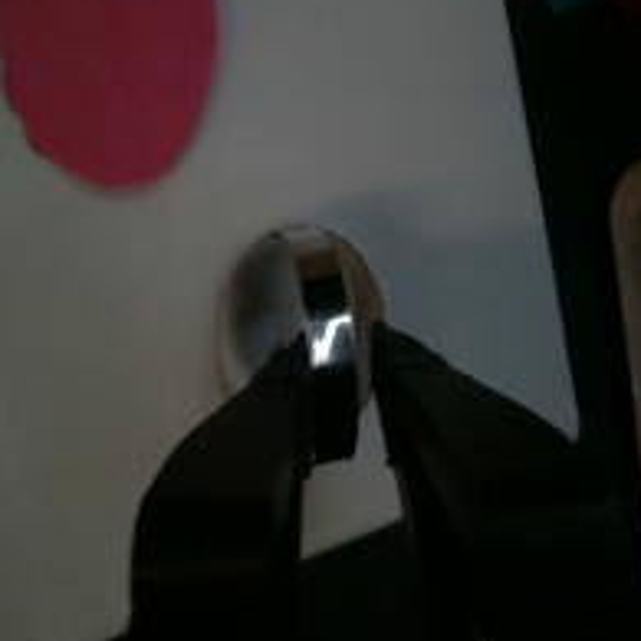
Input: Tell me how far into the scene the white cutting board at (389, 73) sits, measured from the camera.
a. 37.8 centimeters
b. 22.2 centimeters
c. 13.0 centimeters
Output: b
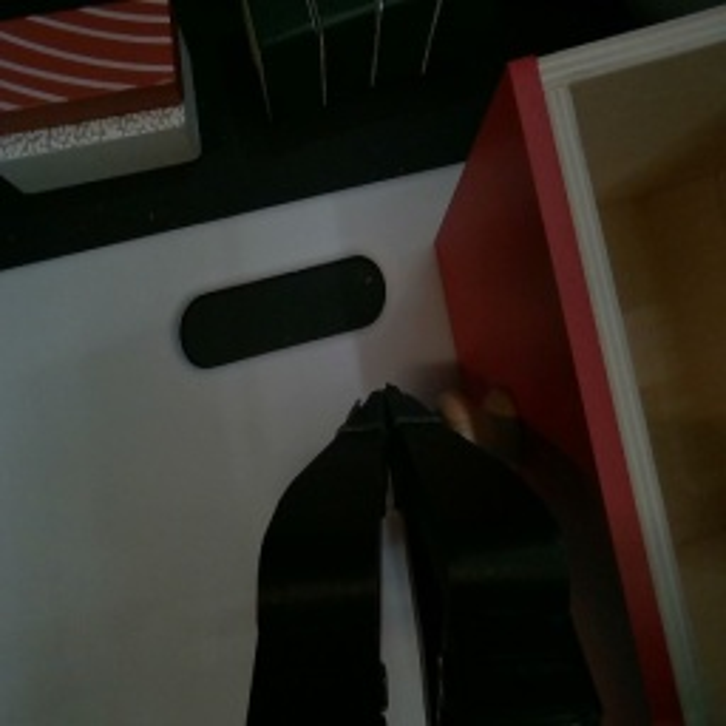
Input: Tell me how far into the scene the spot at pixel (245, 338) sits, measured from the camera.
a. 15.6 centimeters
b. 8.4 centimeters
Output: a
